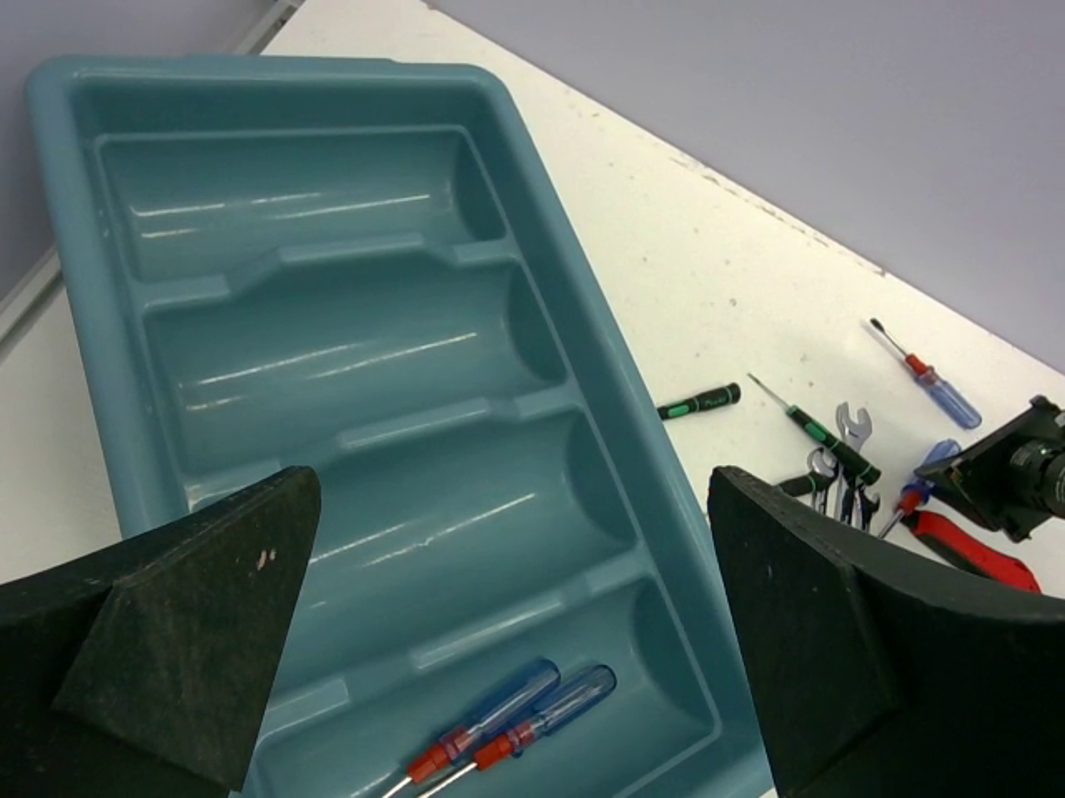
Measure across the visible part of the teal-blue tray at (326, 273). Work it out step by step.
Real size ~ 28.8 cm
Opposite edges: (115, 500), (634, 370)
Size in pixels = sqrt((634 - 115)**2 + (500 - 370)**2) = 535 px
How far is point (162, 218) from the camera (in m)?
0.417
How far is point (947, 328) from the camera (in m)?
0.736
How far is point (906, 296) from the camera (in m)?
0.730
